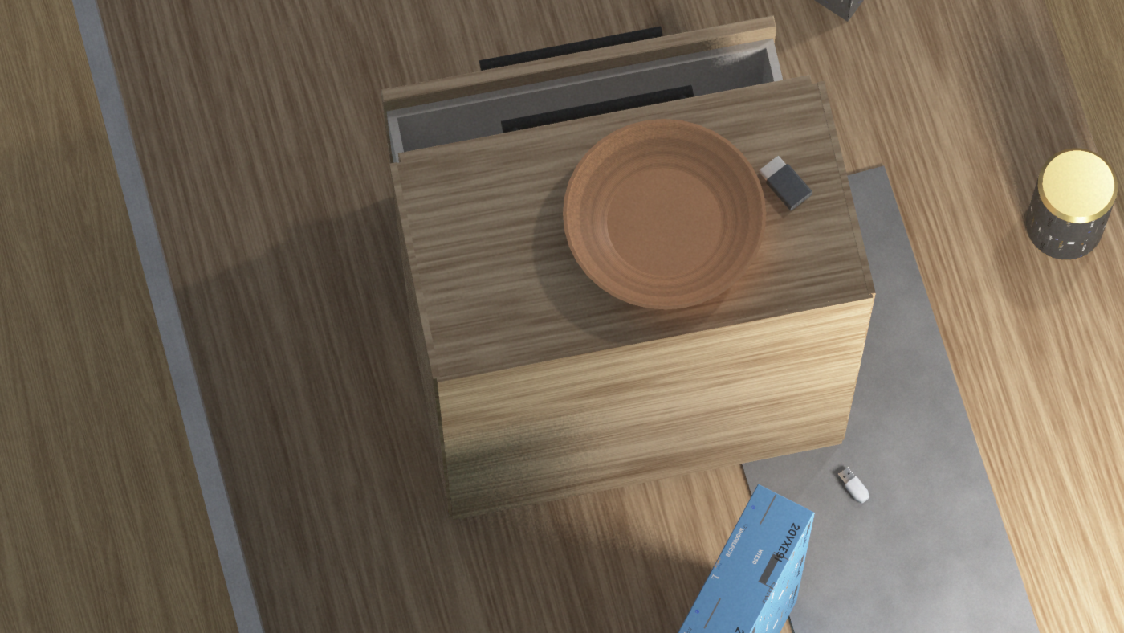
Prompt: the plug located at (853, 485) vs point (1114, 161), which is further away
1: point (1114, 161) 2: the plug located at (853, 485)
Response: 1: point (1114, 161)

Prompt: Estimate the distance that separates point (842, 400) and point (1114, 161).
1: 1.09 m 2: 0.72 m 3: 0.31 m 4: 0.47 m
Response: 1: 1.09 m

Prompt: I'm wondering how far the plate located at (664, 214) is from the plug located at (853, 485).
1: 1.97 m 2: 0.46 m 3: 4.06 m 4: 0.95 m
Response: 2: 0.46 m

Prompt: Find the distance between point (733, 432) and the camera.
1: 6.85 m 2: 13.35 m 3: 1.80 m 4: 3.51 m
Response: 4: 3.51 m

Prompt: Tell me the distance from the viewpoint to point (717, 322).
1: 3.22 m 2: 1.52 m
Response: 1: 3.22 m

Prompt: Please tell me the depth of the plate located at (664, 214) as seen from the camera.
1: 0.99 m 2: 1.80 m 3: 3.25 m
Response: 3: 3.25 m

